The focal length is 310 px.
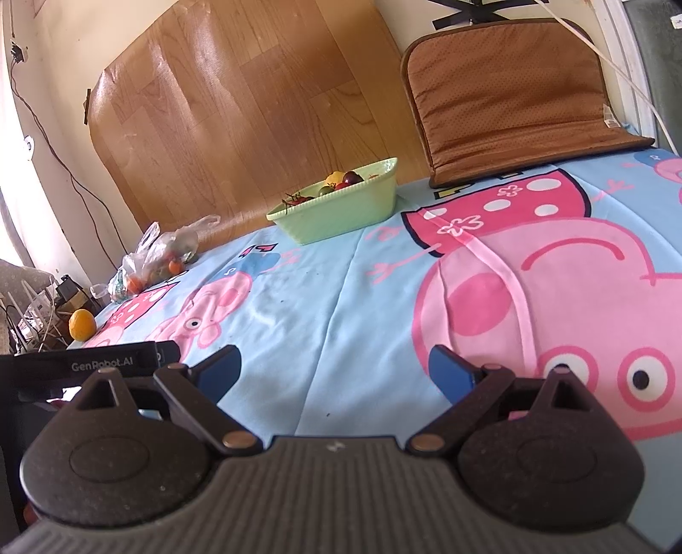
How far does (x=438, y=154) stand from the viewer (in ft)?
1.599

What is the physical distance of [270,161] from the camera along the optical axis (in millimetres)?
581

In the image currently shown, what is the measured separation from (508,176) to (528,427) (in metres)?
0.366

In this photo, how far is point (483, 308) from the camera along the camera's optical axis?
170 millimetres

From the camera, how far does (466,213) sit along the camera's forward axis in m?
0.287

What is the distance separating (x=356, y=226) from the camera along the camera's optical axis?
374 millimetres

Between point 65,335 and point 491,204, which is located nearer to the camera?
point 491,204

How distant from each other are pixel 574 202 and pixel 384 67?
37.7 cm

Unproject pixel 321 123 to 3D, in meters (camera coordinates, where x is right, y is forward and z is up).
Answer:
(-0.020, 0.522, 0.266)

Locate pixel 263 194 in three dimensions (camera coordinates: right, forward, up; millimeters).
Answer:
(-141, 627, 161)

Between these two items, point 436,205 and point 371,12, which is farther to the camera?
point 371,12

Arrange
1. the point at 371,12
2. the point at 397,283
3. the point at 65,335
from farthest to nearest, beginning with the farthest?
the point at 65,335 → the point at 371,12 → the point at 397,283

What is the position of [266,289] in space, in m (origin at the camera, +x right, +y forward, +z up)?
(-0.069, 0.327, -0.016)

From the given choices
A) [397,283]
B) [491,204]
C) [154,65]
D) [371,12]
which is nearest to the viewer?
[397,283]

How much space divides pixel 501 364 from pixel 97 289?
31.74 inches

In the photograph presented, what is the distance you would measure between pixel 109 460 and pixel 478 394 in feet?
0.276

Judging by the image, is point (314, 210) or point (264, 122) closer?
point (314, 210)

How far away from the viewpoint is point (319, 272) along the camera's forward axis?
1.009 ft

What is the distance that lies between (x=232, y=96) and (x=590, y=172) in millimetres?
584

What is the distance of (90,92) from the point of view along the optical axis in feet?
1.845

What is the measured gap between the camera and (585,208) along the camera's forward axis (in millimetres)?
201

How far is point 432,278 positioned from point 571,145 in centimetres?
35.1

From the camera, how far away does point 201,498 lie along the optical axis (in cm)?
3.7
